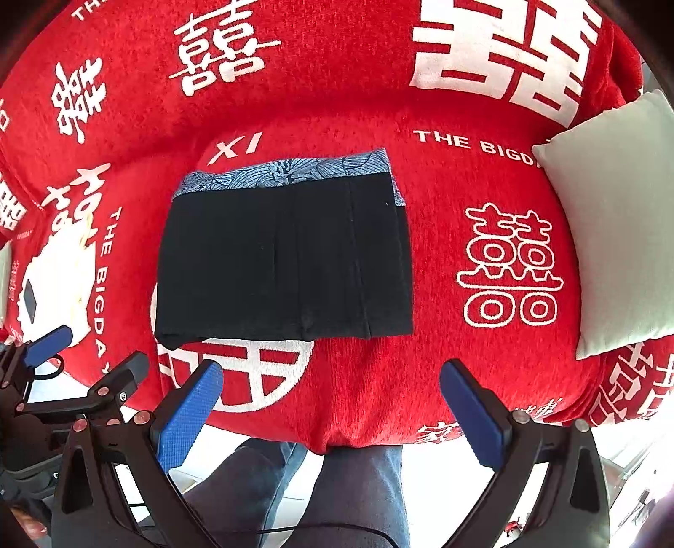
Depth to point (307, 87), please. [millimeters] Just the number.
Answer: 304
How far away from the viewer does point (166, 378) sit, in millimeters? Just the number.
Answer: 322
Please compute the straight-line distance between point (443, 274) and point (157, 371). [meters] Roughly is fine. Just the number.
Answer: 0.44
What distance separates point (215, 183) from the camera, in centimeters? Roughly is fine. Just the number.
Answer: 26
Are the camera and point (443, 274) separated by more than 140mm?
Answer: Yes
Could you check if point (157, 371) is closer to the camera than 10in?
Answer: No
